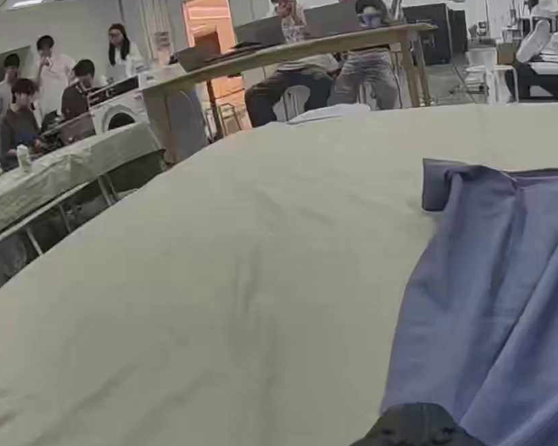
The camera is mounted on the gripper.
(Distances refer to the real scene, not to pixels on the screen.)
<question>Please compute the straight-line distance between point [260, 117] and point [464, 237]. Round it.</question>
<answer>~104 in</answer>
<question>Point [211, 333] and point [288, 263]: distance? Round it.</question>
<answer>~5 in</answer>
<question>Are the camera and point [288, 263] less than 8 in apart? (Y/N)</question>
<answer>N</answer>
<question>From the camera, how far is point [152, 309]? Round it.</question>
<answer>~16 in</answer>
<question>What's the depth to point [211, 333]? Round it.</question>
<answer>~13 in</answer>
